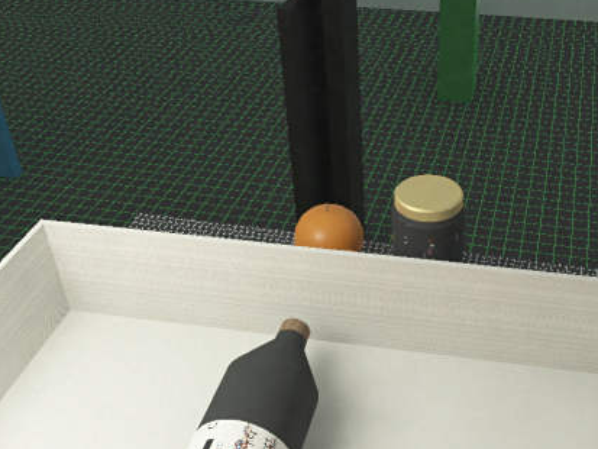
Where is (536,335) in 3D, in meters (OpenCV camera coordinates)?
(0.232, 0.109, 0.774)

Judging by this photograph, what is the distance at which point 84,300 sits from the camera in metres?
0.92

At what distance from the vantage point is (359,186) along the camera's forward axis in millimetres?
2282

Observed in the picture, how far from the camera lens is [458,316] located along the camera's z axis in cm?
78.7

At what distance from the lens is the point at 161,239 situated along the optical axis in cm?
83.5

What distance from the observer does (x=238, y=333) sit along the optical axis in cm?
87.7

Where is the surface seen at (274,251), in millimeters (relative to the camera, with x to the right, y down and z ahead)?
(-23, 26, 803)

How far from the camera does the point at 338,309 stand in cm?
82.5

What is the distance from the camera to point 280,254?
80.3 centimetres

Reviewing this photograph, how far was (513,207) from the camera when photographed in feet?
8.65

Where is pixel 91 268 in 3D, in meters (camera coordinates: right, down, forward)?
(-0.214, 0.046, 0.885)

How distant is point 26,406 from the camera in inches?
32.29
